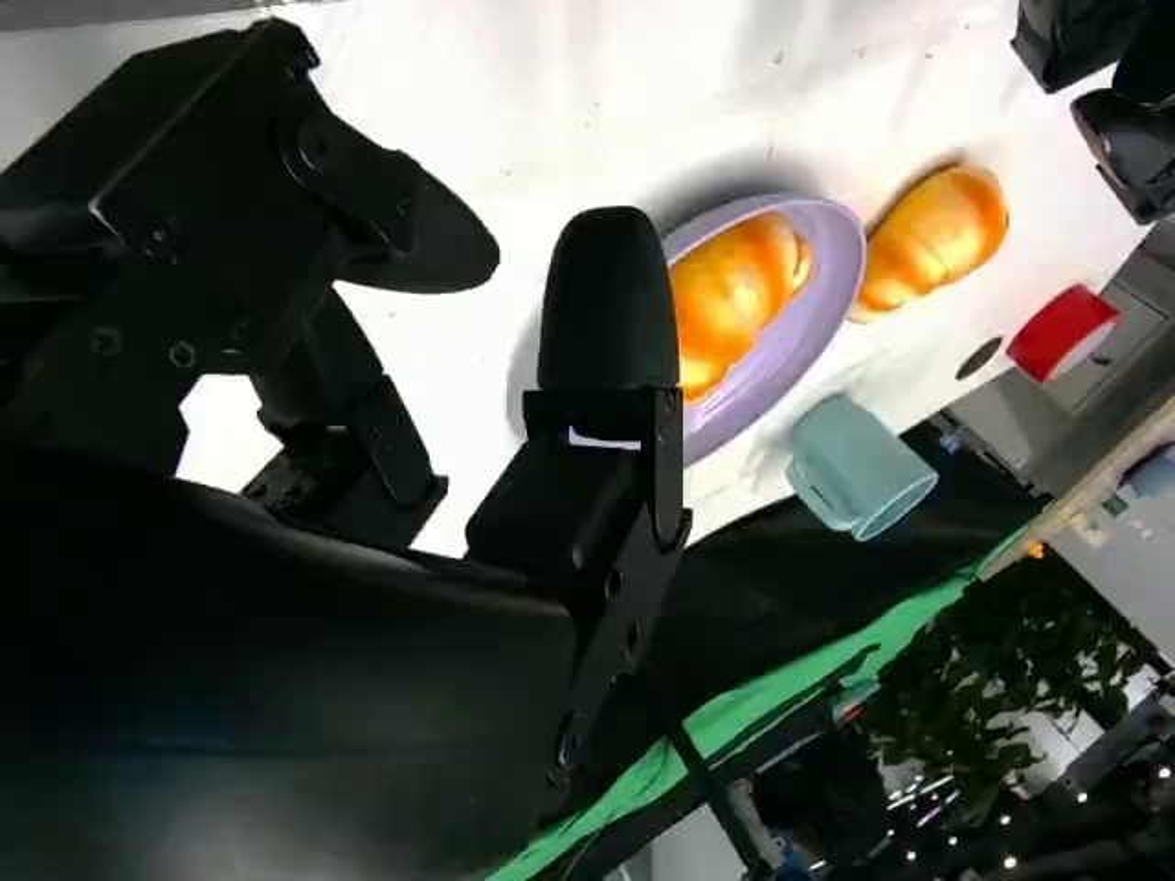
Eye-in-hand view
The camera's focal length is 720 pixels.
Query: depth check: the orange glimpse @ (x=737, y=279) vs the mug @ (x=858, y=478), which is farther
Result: The mug is the more distant one.
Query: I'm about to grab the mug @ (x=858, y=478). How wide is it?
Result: It measures about 110 mm.
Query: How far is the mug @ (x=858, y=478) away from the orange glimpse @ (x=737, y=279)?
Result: Close to 280 mm.
